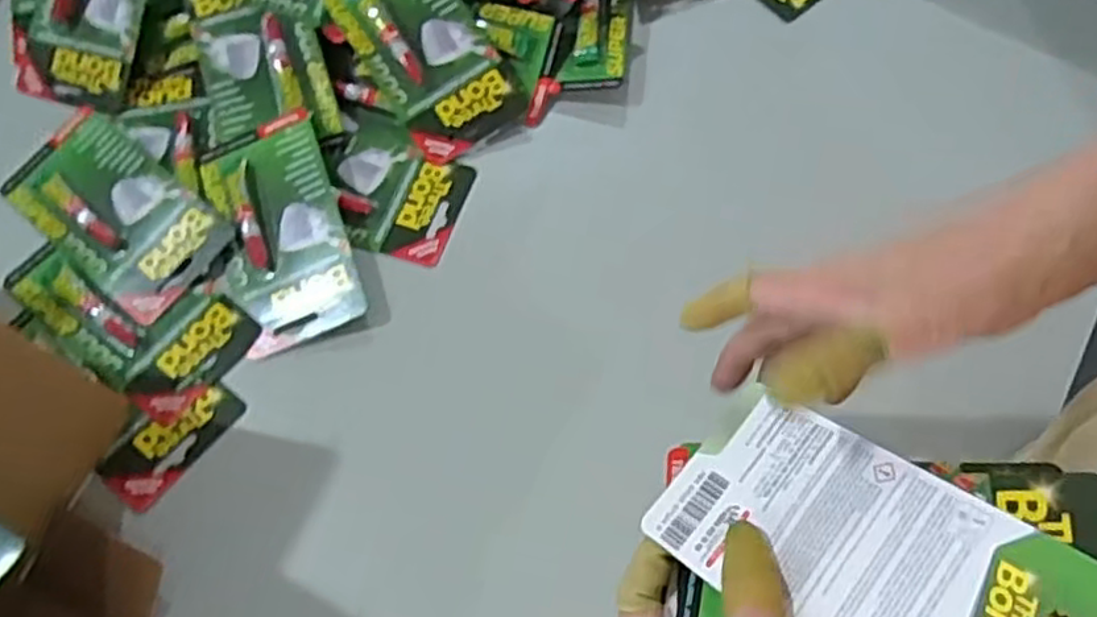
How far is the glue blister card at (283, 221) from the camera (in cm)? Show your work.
Edges: (243, 143), (315, 339)
Physical span ≈ 14.2 cm
Apparent span = √((315 − 243)² + (339 − 143)²) = 209 px
Focal length ≈ 840 px
Depth = focal length × physical span ÷ apparent span = 840 × 14.2 ÷ 209 = 57.1 cm
